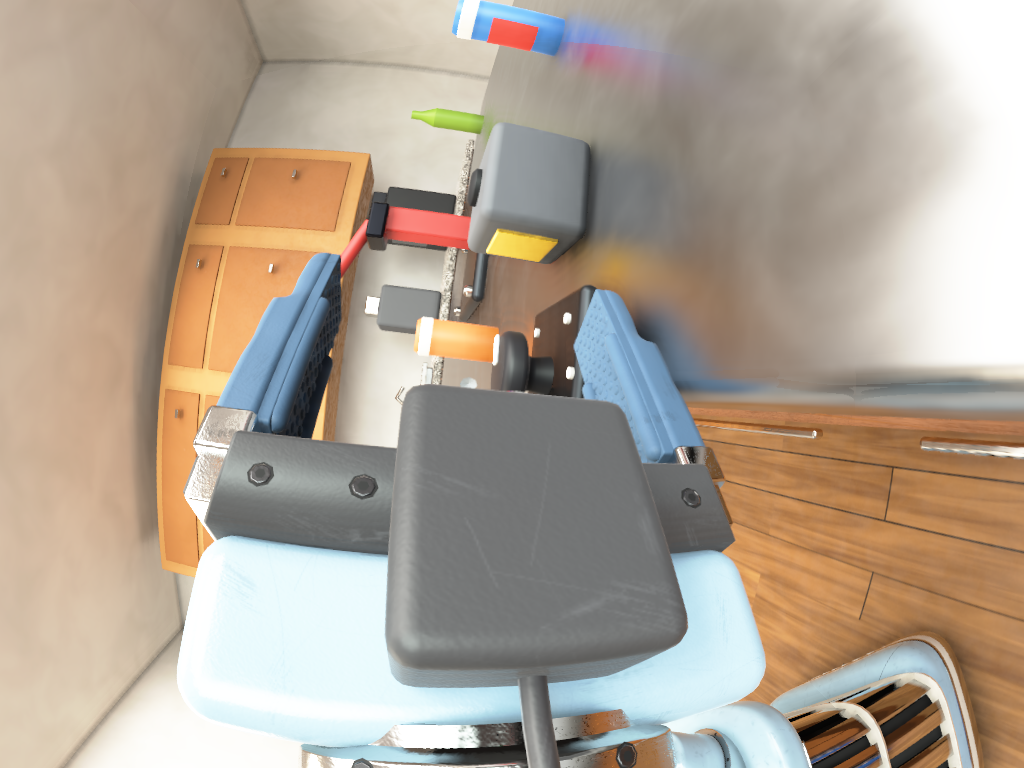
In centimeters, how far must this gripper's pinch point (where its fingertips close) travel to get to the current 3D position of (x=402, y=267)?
280.3

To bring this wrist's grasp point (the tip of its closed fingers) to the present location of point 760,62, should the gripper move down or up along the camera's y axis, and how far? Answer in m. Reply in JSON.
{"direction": "up", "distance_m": 0.058}

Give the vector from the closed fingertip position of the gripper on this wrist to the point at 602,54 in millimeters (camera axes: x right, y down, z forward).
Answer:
(70, -164, 47)

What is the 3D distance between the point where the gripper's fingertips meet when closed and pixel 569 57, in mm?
259

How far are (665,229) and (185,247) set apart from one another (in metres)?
2.805

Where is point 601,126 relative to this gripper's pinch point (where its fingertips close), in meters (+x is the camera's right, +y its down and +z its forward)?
(0.064, -0.106, 0.045)

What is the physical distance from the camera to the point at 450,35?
7.910 ft

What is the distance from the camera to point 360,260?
2.702 m

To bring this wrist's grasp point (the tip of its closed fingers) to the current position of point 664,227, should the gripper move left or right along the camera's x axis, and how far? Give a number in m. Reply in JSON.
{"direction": "right", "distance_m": 0.068}

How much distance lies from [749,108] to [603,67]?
0.153 m

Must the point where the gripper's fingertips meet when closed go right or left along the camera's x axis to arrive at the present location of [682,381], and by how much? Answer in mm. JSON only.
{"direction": "right", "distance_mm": 66}

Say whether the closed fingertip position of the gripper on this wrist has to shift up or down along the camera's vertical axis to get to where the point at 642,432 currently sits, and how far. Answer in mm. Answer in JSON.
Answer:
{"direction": "down", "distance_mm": 42}

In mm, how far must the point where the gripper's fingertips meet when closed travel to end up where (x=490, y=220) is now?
67

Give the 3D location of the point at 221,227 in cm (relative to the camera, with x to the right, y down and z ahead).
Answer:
(-168.6, -90.8, 203.8)

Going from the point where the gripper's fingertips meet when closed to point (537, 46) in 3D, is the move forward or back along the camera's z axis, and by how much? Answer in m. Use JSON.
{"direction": "forward", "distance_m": 0.155}

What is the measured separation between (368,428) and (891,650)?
9.053 ft

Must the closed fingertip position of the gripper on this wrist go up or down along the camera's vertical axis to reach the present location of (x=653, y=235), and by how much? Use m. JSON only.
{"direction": "up", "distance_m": 0.023}

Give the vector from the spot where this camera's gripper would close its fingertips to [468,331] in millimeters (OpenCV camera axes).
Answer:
(-25, -21, 263)

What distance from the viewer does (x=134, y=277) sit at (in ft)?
5.780

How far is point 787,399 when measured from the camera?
0.273 ft
